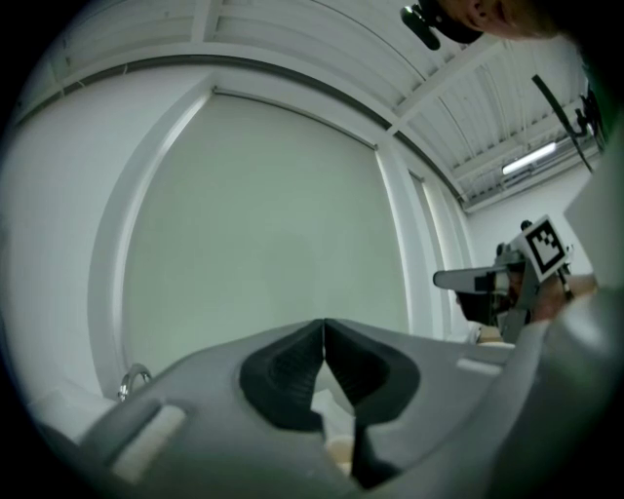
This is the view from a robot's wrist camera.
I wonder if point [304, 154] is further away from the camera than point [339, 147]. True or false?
false
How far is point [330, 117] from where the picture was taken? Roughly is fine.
114 centimetres
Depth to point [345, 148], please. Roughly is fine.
115 centimetres
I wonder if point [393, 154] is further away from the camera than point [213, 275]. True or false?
true
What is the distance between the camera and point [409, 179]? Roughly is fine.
123 centimetres
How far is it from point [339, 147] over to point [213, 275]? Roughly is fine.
129 centimetres
